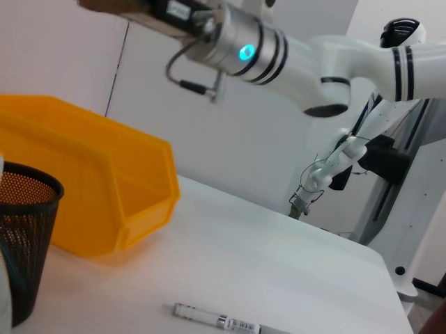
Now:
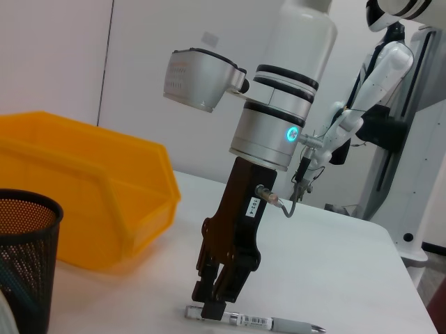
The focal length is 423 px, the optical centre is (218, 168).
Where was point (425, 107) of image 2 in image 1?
[429, 142]
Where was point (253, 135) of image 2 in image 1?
moved
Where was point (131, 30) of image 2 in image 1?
[149, 31]
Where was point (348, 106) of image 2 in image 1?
[353, 133]
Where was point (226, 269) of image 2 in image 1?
moved
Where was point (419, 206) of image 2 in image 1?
[414, 240]
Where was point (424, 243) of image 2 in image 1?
[414, 279]
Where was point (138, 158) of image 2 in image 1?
[142, 152]
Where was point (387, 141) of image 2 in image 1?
[389, 172]
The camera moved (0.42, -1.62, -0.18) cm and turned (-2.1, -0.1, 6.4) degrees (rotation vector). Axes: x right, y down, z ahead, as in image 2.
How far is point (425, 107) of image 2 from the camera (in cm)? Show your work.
Same point in image 1: (429, 142)
Lens distortion: small
Without the rotation = (429, 142) rotated by (2.1, 0.1, -6.4) degrees = (426, 103)
Parallax in y = 103 - 107 = -4 px, too small to triangulate
Depth ≈ 183.7 cm
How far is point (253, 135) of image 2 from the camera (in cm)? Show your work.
Same point in image 1: it moved, so can't triangulate
Depth ≈ 34.9 cm
